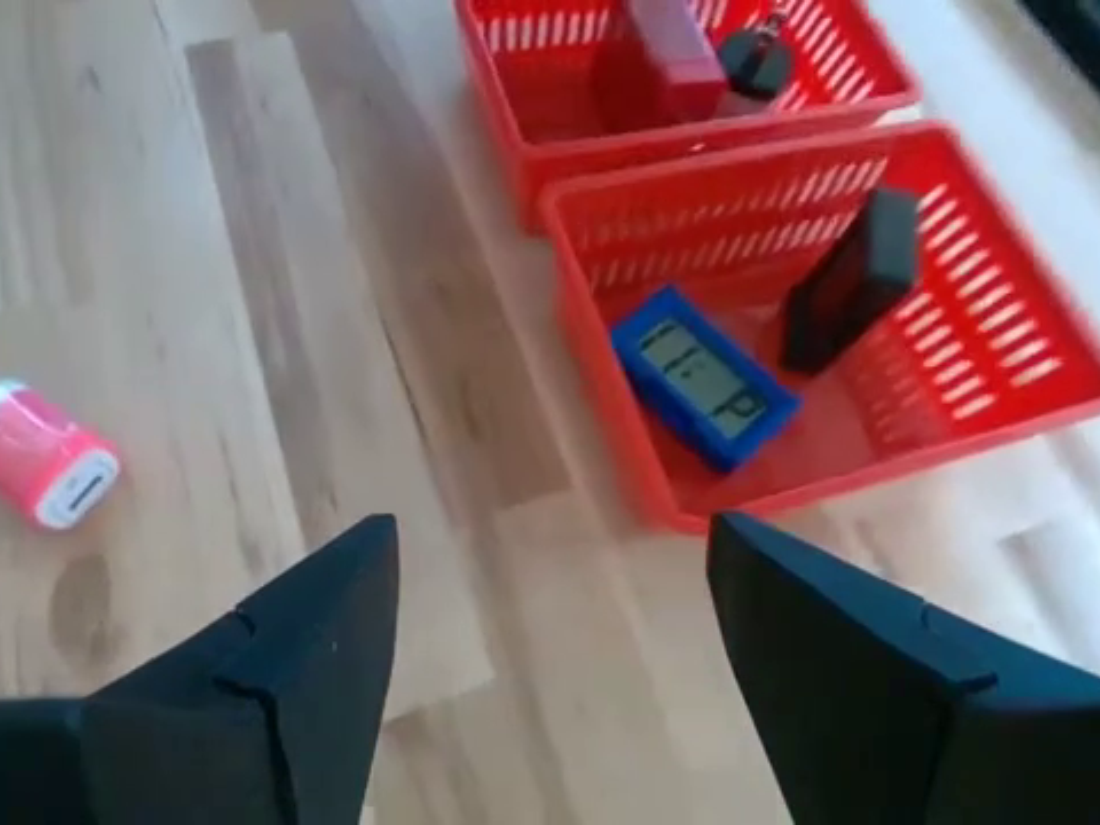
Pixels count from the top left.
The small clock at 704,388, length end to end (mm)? About 62mm
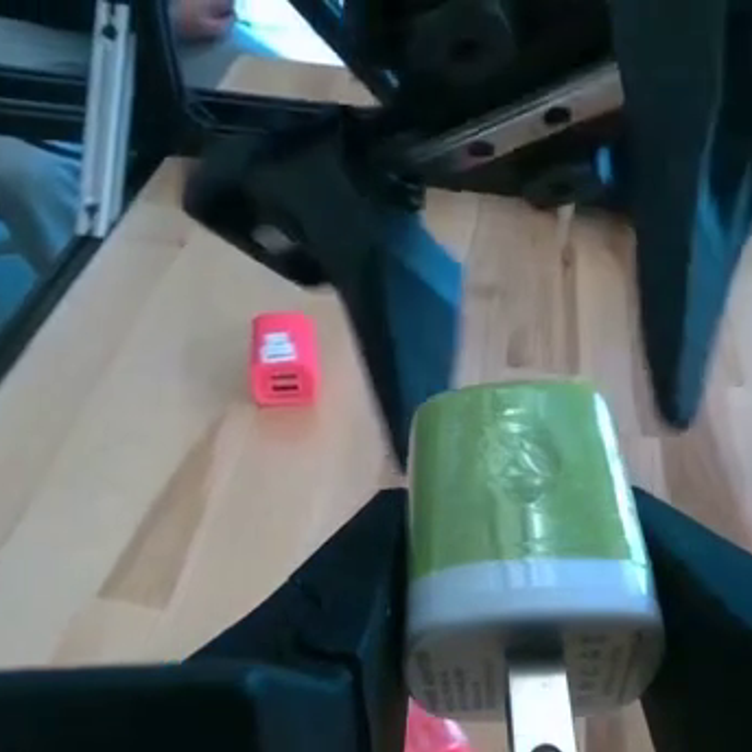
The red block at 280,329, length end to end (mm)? About 50mm
